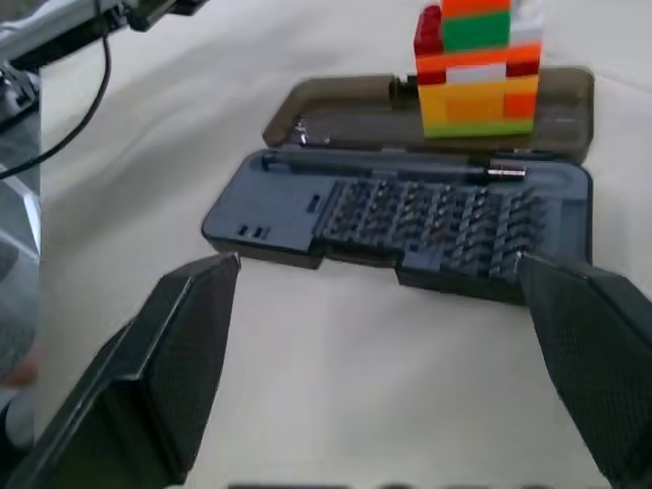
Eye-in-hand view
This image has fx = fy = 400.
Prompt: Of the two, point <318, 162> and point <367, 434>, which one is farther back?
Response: point <318, 162>

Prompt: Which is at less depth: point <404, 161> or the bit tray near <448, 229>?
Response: the bit tray near <448, 229>

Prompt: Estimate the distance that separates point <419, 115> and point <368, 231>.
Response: about 11.5 cm

